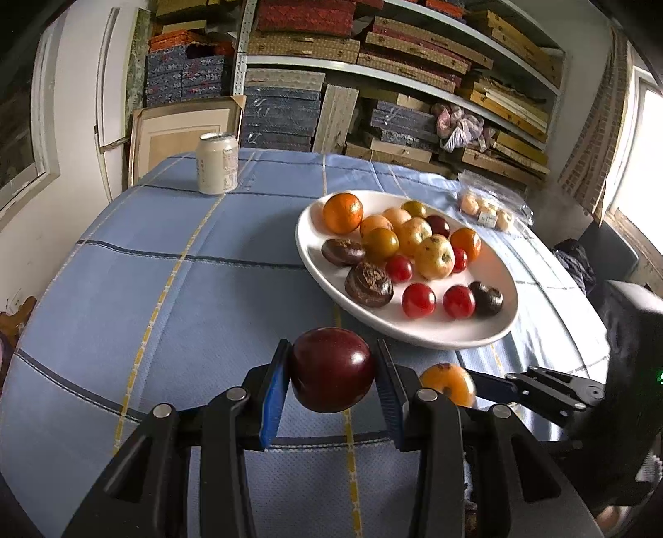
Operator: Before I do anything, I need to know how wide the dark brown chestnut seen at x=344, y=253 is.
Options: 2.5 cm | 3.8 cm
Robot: 2.5 cm
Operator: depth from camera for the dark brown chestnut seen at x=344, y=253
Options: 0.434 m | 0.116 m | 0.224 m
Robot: 0.224 m
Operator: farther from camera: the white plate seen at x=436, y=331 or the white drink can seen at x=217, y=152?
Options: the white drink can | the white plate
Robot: the white drink can
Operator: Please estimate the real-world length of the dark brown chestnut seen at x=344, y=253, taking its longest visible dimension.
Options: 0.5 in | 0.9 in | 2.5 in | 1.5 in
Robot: 1.5 in
